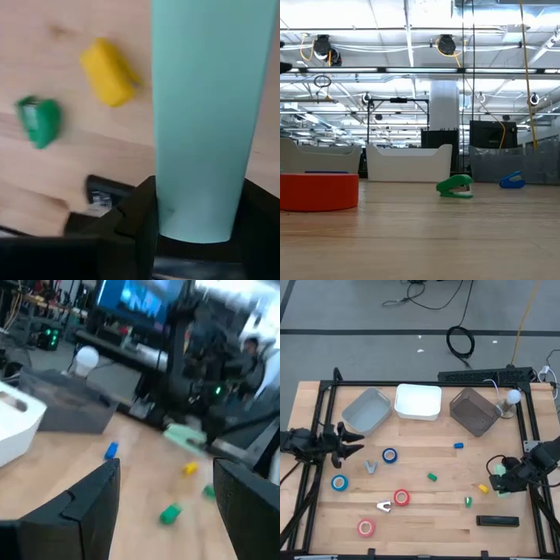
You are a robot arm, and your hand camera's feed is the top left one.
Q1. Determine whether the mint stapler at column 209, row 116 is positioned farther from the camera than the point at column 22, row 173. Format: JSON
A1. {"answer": false}

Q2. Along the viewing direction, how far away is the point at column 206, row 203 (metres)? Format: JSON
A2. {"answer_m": 0.079}

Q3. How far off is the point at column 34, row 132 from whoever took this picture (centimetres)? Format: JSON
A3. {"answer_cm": 19.8}

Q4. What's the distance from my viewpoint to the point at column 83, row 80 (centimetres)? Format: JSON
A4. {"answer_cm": 18.2}

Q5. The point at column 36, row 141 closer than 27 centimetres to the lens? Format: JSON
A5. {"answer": true}

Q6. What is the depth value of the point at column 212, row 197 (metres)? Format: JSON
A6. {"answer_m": 0.078}

